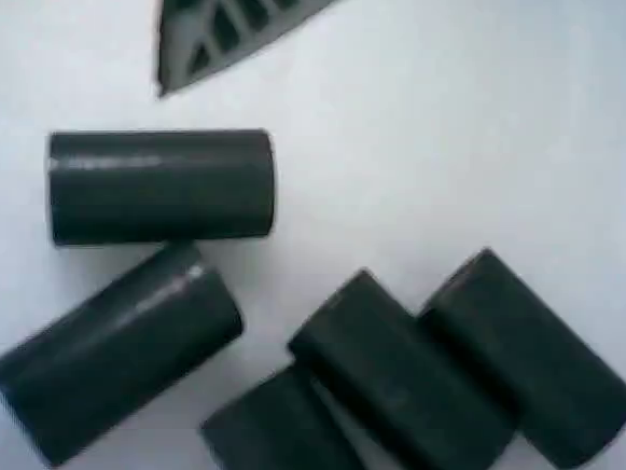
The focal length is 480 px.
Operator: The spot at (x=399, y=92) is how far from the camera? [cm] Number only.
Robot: 17.9
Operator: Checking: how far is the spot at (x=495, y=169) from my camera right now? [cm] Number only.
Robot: 18.5
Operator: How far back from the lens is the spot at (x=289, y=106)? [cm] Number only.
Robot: 18.1
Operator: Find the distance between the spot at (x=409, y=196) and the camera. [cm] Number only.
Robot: 18.7
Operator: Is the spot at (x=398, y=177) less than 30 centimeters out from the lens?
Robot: Yes
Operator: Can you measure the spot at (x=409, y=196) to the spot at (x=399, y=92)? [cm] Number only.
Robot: 3.9
